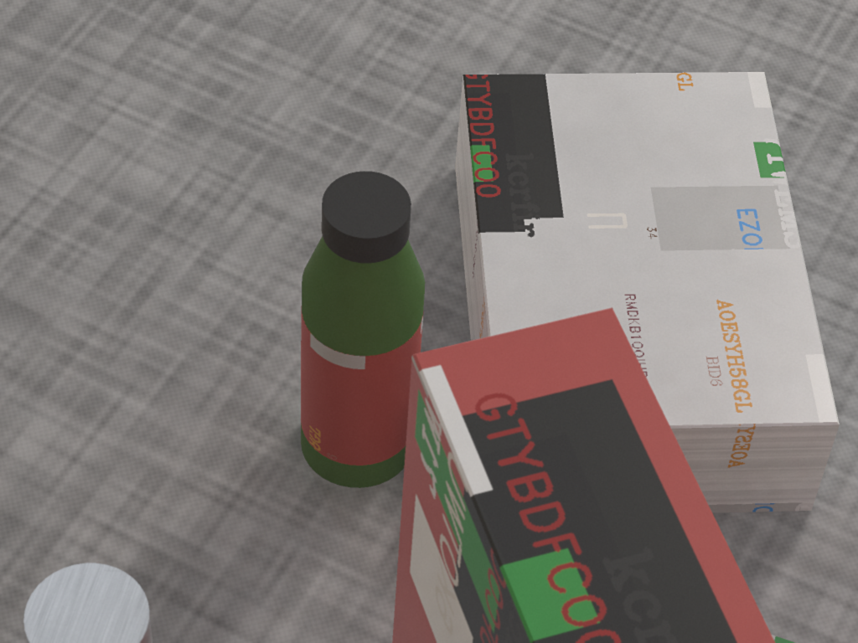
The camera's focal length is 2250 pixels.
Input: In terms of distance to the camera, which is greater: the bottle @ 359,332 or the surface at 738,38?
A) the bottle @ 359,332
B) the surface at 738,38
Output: B
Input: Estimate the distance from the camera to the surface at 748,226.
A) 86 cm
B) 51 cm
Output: A
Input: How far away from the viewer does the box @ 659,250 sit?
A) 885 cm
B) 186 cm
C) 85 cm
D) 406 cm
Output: C
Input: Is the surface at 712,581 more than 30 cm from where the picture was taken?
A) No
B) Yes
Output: B
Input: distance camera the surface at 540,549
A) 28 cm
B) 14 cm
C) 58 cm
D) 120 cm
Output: C
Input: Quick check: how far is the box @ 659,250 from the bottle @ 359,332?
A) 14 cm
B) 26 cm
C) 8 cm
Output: A
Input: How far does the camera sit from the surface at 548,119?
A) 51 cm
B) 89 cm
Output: B
